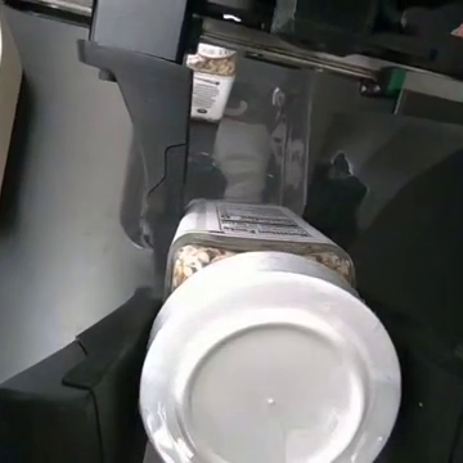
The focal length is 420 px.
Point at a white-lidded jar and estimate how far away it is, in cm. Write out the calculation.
Pixel: (270, 381)
Opposite edges: (147, 357), (396, 357)
Size in pixels = 396 - 147 = 249 px
Physical size ≈ 4.3 cm
Distance from the camera = focal length × physical size / size in pixels = 420 × 4.3 / 249 = 7.3 cm
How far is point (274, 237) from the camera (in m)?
0.101
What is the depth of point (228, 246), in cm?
9.6
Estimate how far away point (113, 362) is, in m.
0.066
